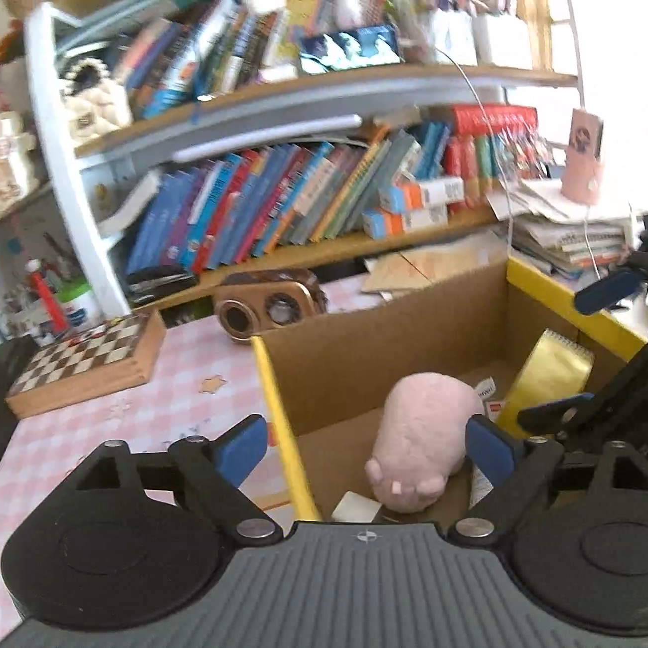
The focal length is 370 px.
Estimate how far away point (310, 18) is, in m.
0.44
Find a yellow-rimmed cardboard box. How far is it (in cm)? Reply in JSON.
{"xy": [478, 299], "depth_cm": 32.4}
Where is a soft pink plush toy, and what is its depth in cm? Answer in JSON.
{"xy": [423, 444], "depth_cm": 23.0}
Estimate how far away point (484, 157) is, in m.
0.66
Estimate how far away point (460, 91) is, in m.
0.70
